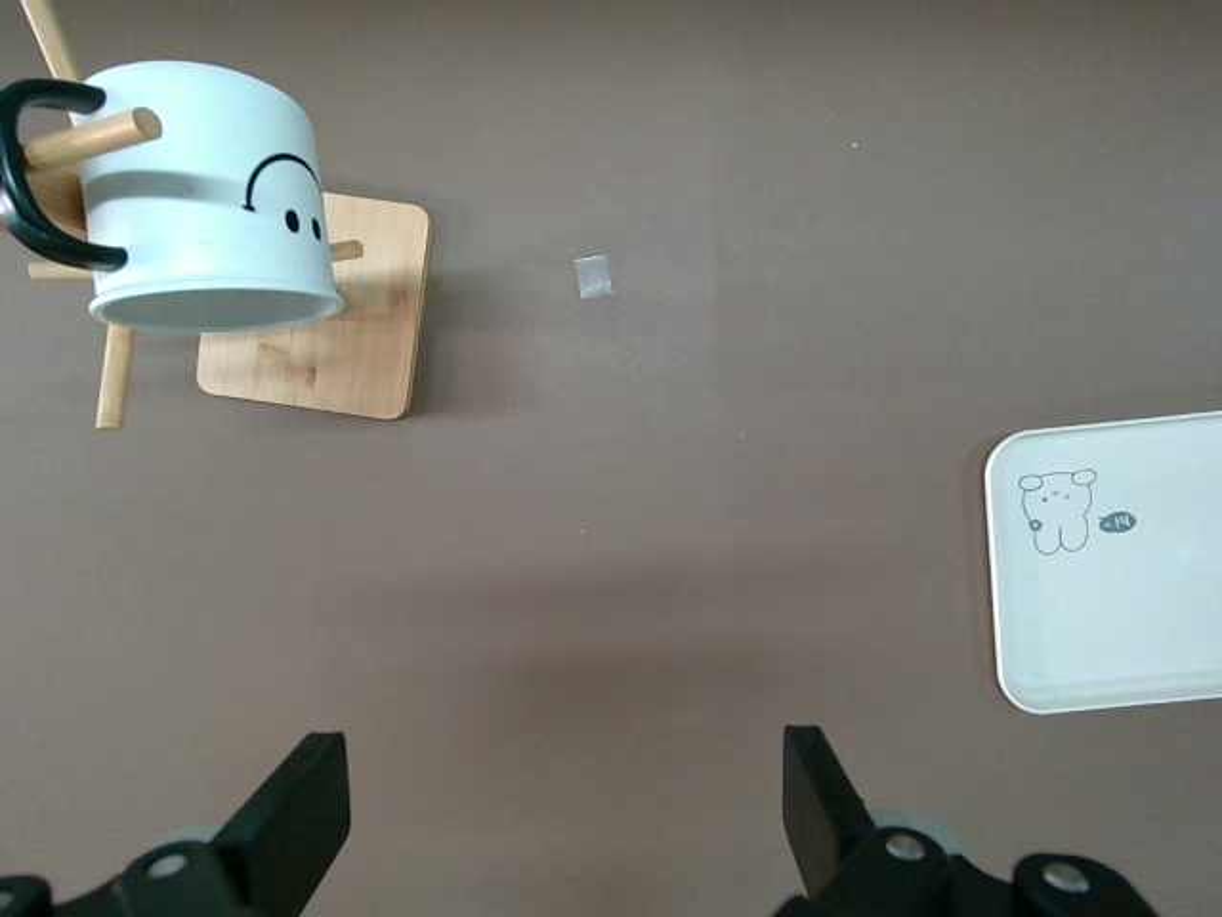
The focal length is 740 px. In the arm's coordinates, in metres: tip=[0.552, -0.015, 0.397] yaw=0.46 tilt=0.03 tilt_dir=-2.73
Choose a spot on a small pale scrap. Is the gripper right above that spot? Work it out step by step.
Small pale scrap: pixel (594, 277)
Spot straight below the gripper: (617, 503)
Offset right in the image ≈ -0.014 m
Offset up in the image ≈ 0.169 m
Image right, in the arm's axes = (cos(yaw), sin(yaw)) = (cos(0.46), sin(0.46)) = (0.896, 0.444)
Image up, in the arm's axes = (-sin(yaw), cos(yaw)) = (-0.444, 0.896)
Move = offset right × image right + offset up × image up = -0.014 × (0.896, 0.444) + 0.169 × (-0.444, 0.896) = (-0.088, 0.145) m
Goal = tip + move = (0.552, -0.015) + (-0.088, 0.145) = (0.464, 0.130) m
Length of the move = √((-0.088)² + 0.145²) = 0.170 m
Lined up (within 0.02 m)? 0.170 ≥ 0.02, so no
